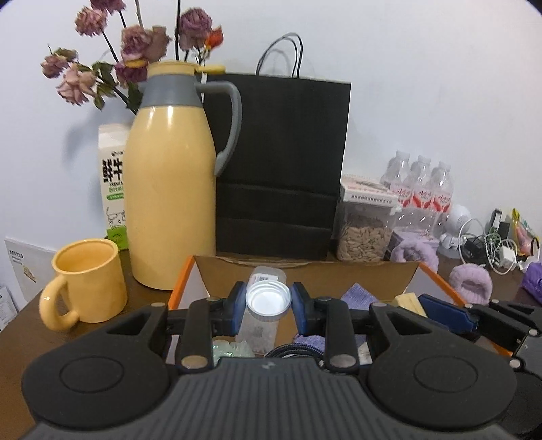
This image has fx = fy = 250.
- distance from camera to the milk carton located at column 113, row 182, in inches?
- Relative to the camera, the milk carton located at column 113, row 182 sits at a depth of 14.6 in.
- Who is nearer to the camera, the seed-filled container located at column 366, row 223 or point column 313, row 285?
- Out of the seed-filled container located at column 366, row 223 and point column 313, row 285, closest to the camera is point column 313, row 285.
- Camera distance of point column 234, row 214, in inches?
- Point column 234, row 214 has a depth from the camera of 17.9 in.
- I'd like to know which is nearer the camera: point column 221, row 56 or the open cardboard box located at column 410, row 270.
- Comparing point column 221, row 56 with the open cardboard box located at column 410, row 270, the nearer to the camera is the open cardboard box located at column 410, row 270.
- Please tell me whether the yellow mug located at column 84, row 281 or the yellow thermos jug located at column 172, row 176 is farther from the camera.
- Ranking the yellow mug located at column 84, row 281 and the yellow thermos jug located at column 172, row 176 by depth, the farther comes out as the yellow thermos jug.
- How far is the black paper bag located at column 280, row 166 beyond point column 168, row 293 as seen from the camera, in inches?
- The black paper bag located at column 280, row 166 is farther from the camera than point column 168, row 293 by 3.8 in.
- quick q: point column 202, row 345 farther from cam than point column 178, row 248? Return a boolean.
- False
- Quick sanity check: point column 342, row 335 more than 2 in out from the camera? Return a boolean.
- True
